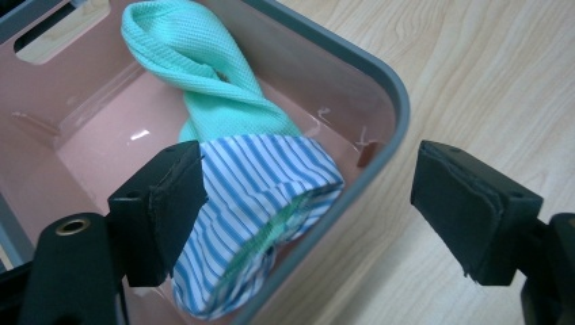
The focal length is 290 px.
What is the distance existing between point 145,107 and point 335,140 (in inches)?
6.93

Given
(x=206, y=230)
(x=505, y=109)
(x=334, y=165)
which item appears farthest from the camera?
(x=505, y=109)

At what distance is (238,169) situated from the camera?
199 mm

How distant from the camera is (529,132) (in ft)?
0.717

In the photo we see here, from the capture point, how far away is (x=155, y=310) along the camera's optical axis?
193 millimetres

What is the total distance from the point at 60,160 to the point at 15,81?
0.069m

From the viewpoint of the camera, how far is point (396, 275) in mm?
193

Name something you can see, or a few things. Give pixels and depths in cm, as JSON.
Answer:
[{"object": "mint green cloth", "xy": [204, 75], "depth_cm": 22.9}, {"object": "pink bin", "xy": [393, 102], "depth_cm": 15.8}, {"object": "blue-and-white striped cloth", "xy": [265, 203], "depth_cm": 18.2}, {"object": "counter", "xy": [475, 81], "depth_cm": 24.1}]

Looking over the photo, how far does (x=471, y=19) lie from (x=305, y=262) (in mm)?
260

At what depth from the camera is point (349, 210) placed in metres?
0.213

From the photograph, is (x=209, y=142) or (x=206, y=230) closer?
(x=206, y=230)

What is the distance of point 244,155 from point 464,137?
0.167m

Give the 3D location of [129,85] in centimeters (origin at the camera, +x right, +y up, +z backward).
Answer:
(-15.2, 7.4, -28.2)

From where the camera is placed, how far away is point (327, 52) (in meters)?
0.173

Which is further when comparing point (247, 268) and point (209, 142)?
point (209, 142)

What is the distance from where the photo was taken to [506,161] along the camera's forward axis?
212 mm

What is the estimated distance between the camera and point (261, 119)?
217 millimetres

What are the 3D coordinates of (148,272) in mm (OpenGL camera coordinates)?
(-34, -28, -72)
